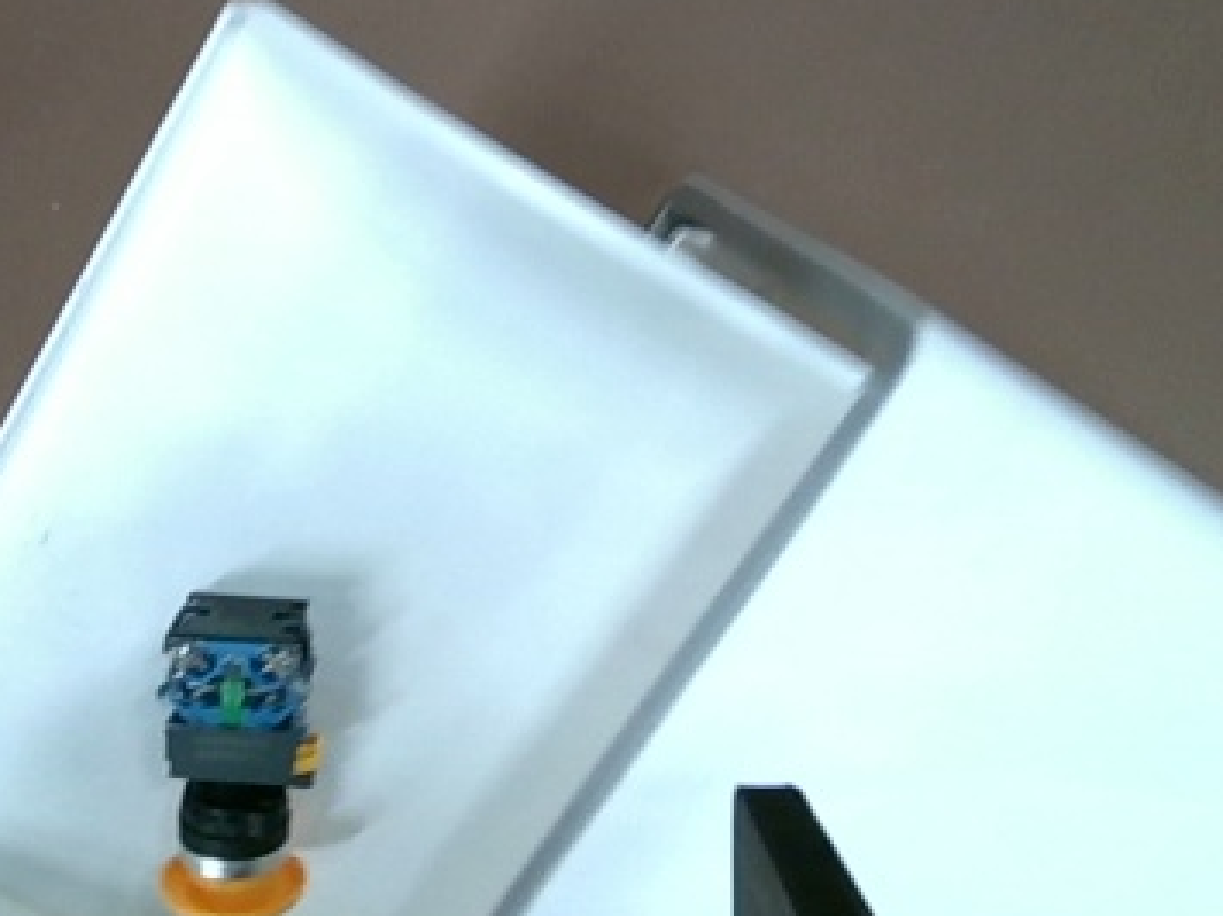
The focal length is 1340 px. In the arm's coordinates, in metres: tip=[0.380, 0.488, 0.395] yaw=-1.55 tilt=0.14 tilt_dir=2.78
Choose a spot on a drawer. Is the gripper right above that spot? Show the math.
Drawer: at (353, 425)
Going straight down, the gripper lands at: (415, 385)
Offset right in the picture ~ -0.016 m
Offset up in the picture ~ -0.011 m
Picture right, in the arm's axes = (cos(yaw), sin(yaw)) = (cos(-1.55), sin(-1.55)) = (0.021, -1.000)
Picture up, in the arm's axes = (-sin(yaw), cos(yaw)) = (1.000, 0.021)
Move = offset right * picture right + offset up * picture up = -0.016 * (0.021, -1.000) + (-0.011) * (1.000, 0.021) = (-0.011, 0.016) m
Target = tip + move = (0.380, 0.488) + (-0.011, 0.016) = (0.369, 0.504) m
Distance to move = sqrt((-0.011)**2 + 0.016**2) = 0.019 m
Lined up (within 0.02 m)? 0.019 < 0.02, so yes
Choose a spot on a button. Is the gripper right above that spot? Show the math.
Button: at (235, 752)
Going straight down, the gripper lands at: (415, 385)
Offset right in the picture ~ -0.045 m
Offset up in the picture ~ -0.087 m
Picture right, in the arm's axes = (cos(yaw), sin(yaw)) = (cos(-1.55), sin(-1.55)) = (0.021, -1.000)
Picture up, in the arm's axes = (-sin(yaw), cos(yaw)) = (1.000, 0.021)
Move = offset right * picture right + offset up * picture up = -0.045 * (0.021, -1.000) + (-0.087) * (1.000, 0.021) = (-0.088, 0.043) m
Target = tip + move = (0.380, 0.488) + (-0.088, 0.043) = (0.292, 0.531) m
Distance to move = sqrt((-0.088)**2 + 0.043**2) = 0.098 m
Lined up (within 0.02 m)? 0.098 >= 0.02, so no
